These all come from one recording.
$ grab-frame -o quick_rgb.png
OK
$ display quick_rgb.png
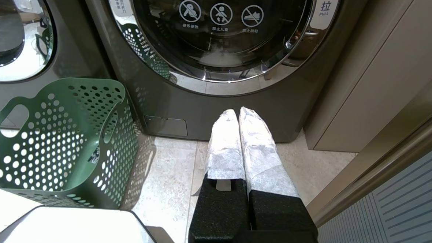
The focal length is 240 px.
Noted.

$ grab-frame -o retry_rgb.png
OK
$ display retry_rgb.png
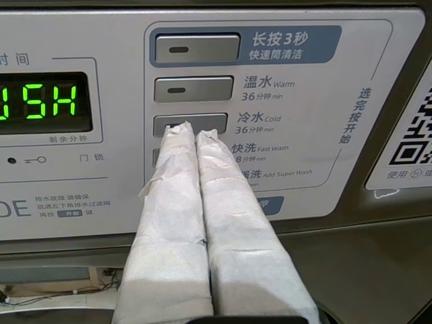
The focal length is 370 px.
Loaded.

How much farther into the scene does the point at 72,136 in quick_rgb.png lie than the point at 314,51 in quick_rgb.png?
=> Roughly 25.6 cm.
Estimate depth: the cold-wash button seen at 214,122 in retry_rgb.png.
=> Roughly 13.9 cm.
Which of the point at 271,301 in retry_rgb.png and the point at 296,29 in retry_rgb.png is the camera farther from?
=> The point at 296,29 in retry_rgb.png.
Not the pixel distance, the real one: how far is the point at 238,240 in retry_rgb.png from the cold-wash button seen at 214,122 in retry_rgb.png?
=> Roughly 5.8 cm.
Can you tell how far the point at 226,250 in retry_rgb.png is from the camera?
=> Roughly 9.1 cm.
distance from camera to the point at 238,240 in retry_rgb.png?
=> Roughly 9.3 cm.
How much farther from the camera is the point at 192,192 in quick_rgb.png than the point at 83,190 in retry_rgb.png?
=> 72.2 cm.
